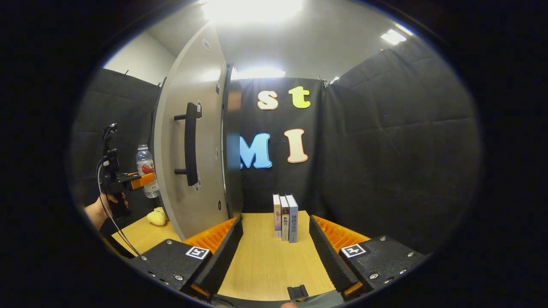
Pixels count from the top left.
Operator: Where along the depth axis is point 324,195, counting from the camera?
A) 0.51 metres
B) 0.28 metres
C) 0.93 metres
Robot: C) 0.93 metres
Operator: the depth at point 293,156?
A) 0.59 metres
B) 1.71 metres
C) 1.01 metres
Robot: C) 1.01 metres
Operator: Does point 316,213 fall at a range of less than 0.4 metres from the camera?
A) No
B) Yes
Robot: A) No
Operator: Work out how far point 311,134 is from the camera's viewpoint.
A) 1.03 metres
B) 0.58 metres
C) 0.32 metres
Robot: A) 1.03 metres
Operator: between point 248,147 and point 288,202 which is further from camera
A) point 288,202
B) point 248,147
Robot: B) point 248,147
Operator: How far back from the lens is point 304,134?
A) 1.03 metres
B) 1.78 metres
C) 0.34 metres
D) 0.59 metres
Robot: A) 1.03 metres
Operator: How far from point 324,195 is point 293,156?
A) 0.21 metres
B) 0.41 metres
C) 0.11 metres
Robot: B) 0.41 metres
